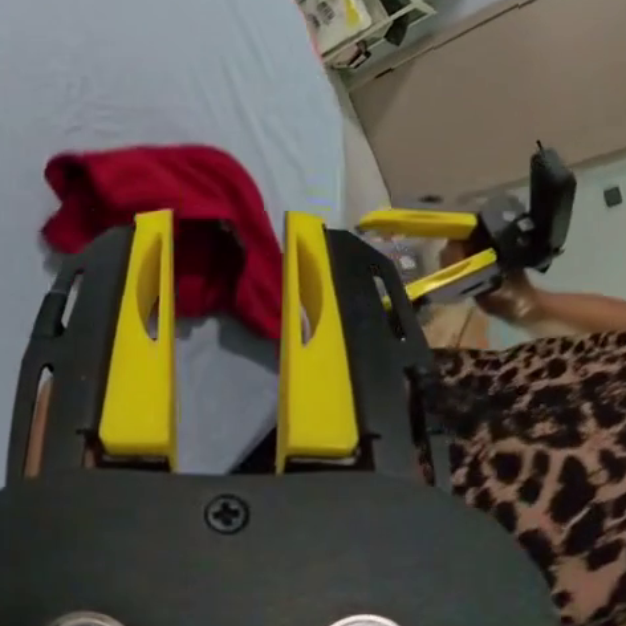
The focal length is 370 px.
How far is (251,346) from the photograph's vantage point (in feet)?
1.353

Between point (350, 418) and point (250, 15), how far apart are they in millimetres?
584

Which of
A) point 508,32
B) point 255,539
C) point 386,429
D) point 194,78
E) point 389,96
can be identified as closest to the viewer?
point 255,539

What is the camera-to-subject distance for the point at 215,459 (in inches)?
14.73

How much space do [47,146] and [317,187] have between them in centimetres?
36.3

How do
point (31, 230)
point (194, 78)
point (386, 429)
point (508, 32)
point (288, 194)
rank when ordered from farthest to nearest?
point (508, 32)
point (288, 194)
point (194, 78)
point (31, 230)
point (386, 429)

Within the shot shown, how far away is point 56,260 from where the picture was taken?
253 mm

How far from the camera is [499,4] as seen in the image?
1.407 m

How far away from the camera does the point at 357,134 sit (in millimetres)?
2115

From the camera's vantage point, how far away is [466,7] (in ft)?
4.902

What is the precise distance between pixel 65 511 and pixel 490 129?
7.610ft

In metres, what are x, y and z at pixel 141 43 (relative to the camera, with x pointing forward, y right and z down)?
(0.303, -0.177, -0.287)

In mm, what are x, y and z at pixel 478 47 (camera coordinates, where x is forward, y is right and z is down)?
(1598, 963, -1314)

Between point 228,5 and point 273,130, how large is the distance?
0.205 m

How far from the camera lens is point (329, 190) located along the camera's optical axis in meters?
0.540

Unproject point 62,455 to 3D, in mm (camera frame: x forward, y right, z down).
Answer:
(58, -44, 29)

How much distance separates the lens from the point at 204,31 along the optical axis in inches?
14.53

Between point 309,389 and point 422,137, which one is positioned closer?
point 309,389

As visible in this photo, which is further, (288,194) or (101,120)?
(288,194)

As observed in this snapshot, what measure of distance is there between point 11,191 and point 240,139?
27.0 centimetres

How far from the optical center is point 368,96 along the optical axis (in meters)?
2.028

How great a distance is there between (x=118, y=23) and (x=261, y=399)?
1.482ft

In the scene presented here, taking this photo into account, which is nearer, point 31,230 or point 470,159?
point 31,230
